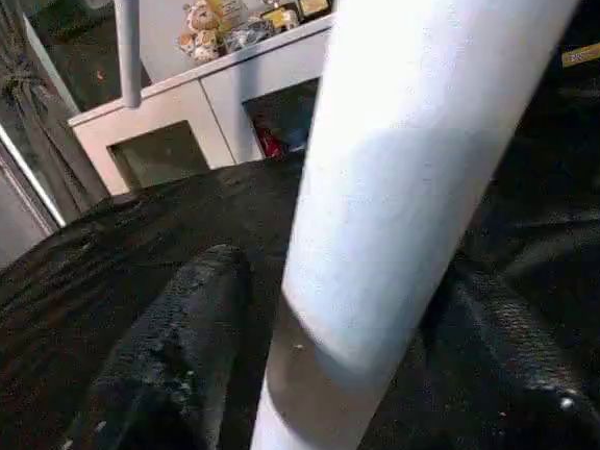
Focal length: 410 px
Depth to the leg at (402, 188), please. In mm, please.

72

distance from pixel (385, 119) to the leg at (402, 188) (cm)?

1.2

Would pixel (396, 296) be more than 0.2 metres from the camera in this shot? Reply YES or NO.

NO

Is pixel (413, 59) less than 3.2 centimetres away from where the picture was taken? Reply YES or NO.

NO

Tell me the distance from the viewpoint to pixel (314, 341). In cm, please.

9.0

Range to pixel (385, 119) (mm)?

69

